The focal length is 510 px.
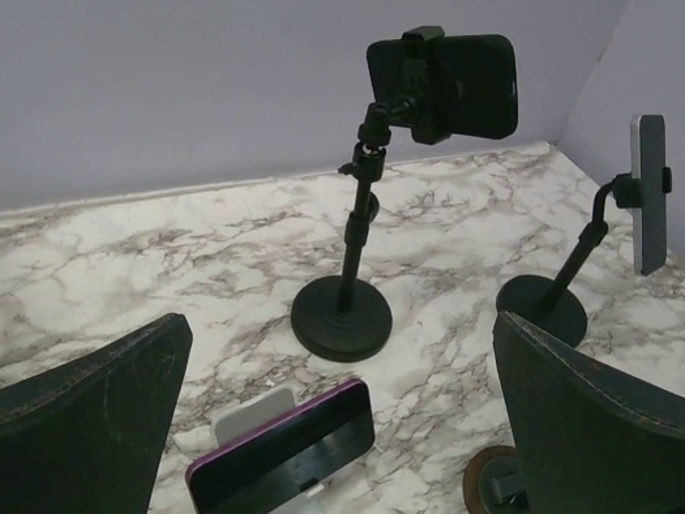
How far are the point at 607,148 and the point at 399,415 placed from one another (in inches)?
25.43

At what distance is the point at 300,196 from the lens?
0.718 m

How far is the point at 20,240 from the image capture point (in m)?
0.590

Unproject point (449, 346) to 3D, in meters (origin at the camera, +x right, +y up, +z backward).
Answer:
(0.120, -0.100, -0.569)

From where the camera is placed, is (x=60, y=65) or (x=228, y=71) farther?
(x=228, y=71)

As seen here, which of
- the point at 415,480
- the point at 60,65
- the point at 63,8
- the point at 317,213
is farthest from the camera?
the point at 317,213

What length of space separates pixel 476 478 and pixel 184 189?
0.500 metres

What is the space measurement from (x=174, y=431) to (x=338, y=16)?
0.492 m

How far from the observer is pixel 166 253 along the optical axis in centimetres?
60.7

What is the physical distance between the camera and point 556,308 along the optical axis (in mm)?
613

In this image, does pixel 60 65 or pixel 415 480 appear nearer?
pixel 415 480

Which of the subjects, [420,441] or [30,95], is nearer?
[420,441]

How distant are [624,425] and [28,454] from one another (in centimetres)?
9.1

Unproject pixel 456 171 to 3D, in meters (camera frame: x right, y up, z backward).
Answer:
(0.184, 0.138, -0.820)

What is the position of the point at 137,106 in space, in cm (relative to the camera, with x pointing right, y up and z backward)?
(-23.6, 17.4, -59.9)

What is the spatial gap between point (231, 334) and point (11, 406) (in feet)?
1.523

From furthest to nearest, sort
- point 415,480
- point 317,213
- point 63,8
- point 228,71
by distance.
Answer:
point 317,213 → point 228,71 → point 63,8 → point 415,480

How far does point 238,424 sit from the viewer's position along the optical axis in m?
0.351

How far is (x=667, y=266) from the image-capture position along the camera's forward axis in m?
0.731

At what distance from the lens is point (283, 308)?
574 mm

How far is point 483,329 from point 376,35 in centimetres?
39.2

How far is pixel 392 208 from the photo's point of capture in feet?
2.392

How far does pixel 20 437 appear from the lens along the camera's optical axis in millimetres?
78
